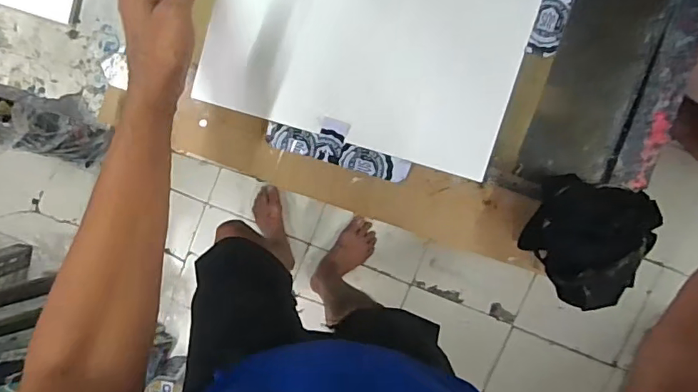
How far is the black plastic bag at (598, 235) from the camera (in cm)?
49.9
